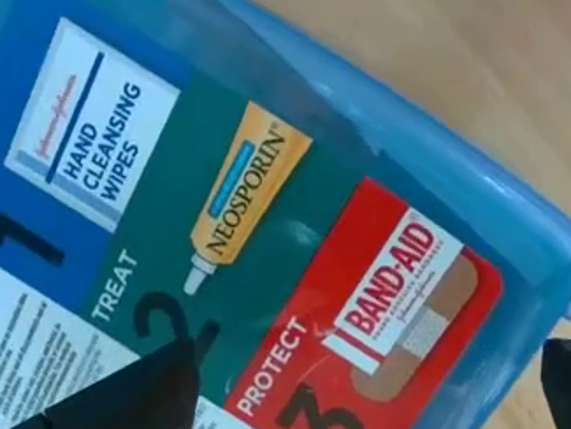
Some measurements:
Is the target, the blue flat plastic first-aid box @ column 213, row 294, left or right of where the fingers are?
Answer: Left
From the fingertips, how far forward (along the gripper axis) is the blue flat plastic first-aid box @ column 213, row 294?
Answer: About 13 mm
